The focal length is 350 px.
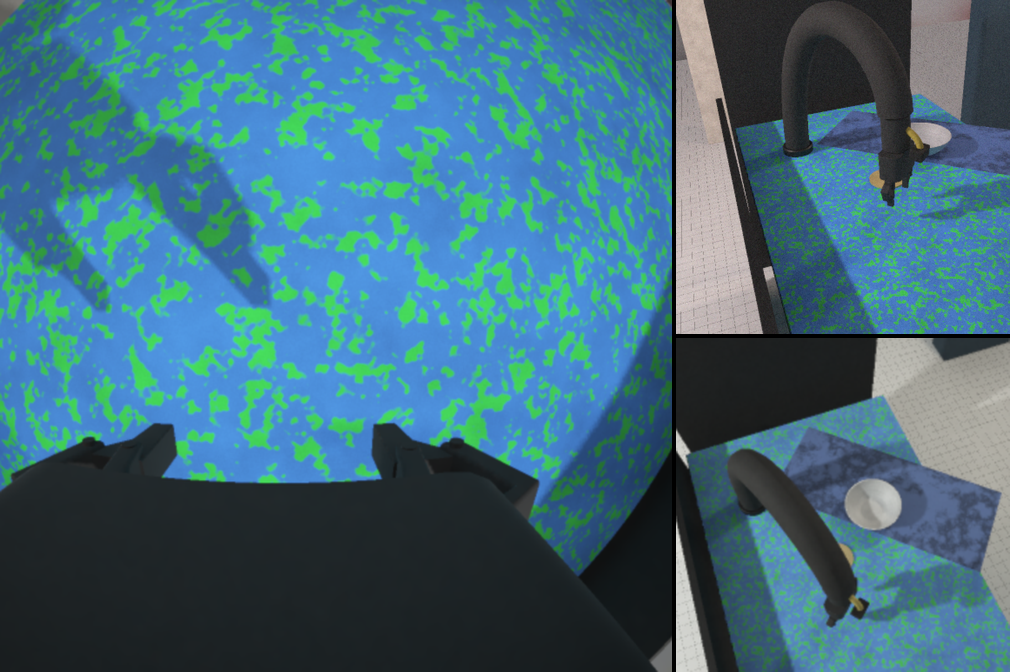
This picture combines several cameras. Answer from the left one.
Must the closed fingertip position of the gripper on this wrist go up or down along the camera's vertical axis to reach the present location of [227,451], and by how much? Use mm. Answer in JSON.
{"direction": "down", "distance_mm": 20}

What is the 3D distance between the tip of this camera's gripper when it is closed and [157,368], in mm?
77

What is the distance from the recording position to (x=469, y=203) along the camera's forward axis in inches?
6.29

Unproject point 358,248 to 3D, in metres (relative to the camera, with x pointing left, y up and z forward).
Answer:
(-0.010, 0.040, 0.156)

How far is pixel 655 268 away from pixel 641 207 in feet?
0.15

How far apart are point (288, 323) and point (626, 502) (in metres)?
0.31

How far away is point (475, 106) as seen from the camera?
0.509 feet

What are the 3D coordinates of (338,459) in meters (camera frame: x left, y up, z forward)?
(-0.002, -0.061, 0.165)

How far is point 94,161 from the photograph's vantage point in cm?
13.7

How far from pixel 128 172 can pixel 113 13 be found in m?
0.14

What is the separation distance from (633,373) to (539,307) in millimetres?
110

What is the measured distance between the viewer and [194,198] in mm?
146

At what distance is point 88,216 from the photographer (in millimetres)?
140

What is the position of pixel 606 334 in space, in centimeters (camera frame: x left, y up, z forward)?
(-17.4, 0.0, 17.7)

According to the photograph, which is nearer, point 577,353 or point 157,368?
point 157,368

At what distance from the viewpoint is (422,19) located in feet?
0.48

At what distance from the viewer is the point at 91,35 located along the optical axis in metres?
0.12

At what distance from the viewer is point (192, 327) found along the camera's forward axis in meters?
0.15

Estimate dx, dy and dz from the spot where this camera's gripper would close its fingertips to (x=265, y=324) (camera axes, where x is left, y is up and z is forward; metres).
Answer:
(0.010, 0.042, 0.040)

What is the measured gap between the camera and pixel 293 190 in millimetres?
151

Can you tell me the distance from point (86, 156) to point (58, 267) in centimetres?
6.4

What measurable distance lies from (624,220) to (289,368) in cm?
24.0

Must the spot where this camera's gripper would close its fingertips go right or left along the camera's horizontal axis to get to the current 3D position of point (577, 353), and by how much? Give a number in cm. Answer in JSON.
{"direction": "right", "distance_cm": 16.7}
